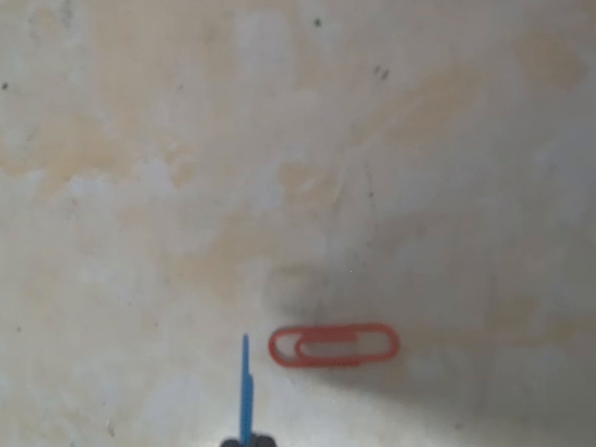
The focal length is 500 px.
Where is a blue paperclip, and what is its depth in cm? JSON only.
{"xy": [247, 393], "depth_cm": 11.2}
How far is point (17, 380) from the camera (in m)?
0.153
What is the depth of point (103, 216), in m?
0.126
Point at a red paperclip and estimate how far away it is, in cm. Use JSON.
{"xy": [335, 346], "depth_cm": 10.3}
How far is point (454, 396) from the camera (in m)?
0.094
